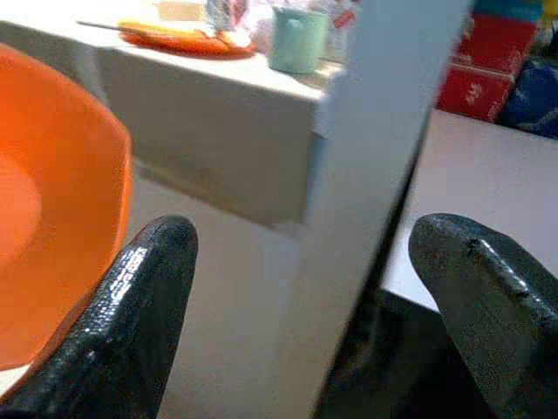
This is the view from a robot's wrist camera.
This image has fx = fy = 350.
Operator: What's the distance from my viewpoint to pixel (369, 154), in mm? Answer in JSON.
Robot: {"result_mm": 334}
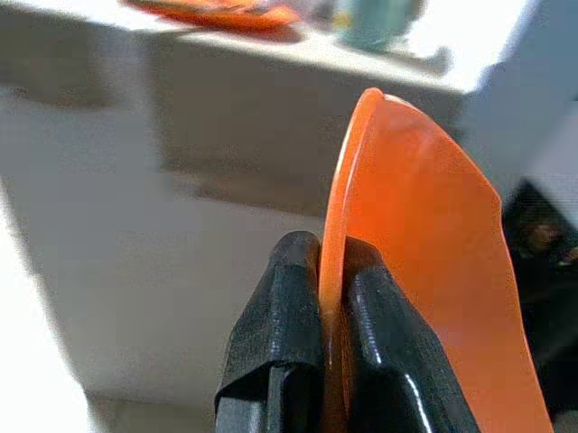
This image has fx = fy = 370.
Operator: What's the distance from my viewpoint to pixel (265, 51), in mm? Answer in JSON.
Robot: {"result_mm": 321}
